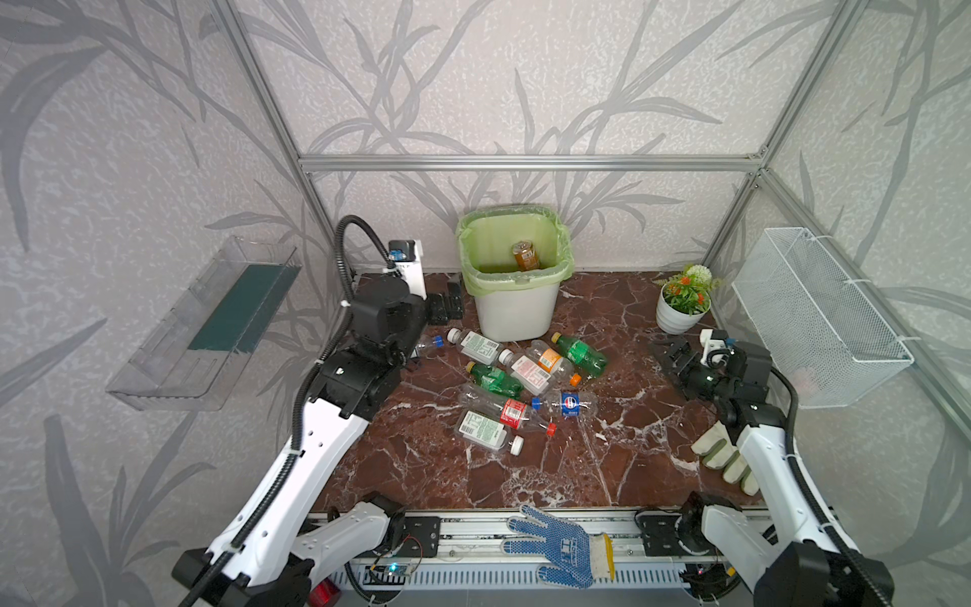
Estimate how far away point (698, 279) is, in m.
1.018
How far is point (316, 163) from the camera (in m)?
0.957
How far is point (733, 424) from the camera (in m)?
0.591
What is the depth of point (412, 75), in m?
0.832
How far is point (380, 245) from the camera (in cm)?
51.3
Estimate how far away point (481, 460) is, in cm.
85.6
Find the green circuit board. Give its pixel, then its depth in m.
(388, 572), 0.715 m
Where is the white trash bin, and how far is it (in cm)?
(515, 315), 101.1 cm
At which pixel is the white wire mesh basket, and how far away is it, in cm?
(824, 350), 79.1 cm
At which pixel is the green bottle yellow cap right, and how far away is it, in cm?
(589, 361), 96.2 cm
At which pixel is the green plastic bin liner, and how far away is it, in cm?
(486, 240), 102.4 cm
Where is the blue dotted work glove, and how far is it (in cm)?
(575, 556), 72.5 cm
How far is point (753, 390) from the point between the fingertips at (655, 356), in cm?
22.0
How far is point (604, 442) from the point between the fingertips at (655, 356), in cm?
24.1
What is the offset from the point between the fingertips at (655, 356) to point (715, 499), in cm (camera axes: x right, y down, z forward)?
4.9, 23.5, -15.2
